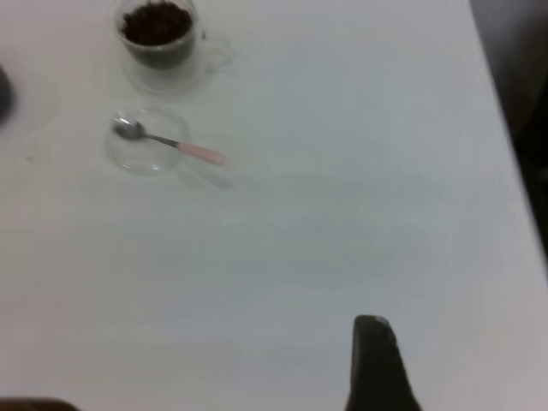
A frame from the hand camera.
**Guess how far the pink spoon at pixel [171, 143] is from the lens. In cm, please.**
56.1

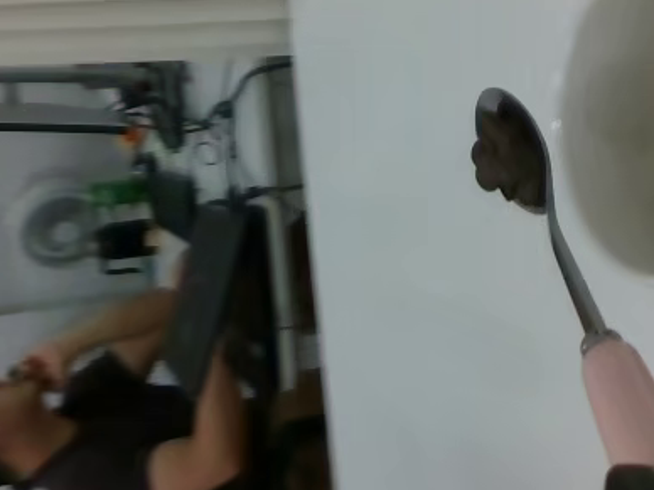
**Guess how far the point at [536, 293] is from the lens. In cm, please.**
49.6

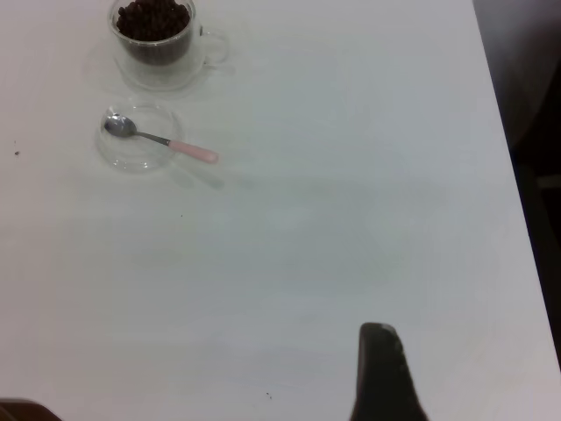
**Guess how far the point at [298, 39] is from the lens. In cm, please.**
63.3

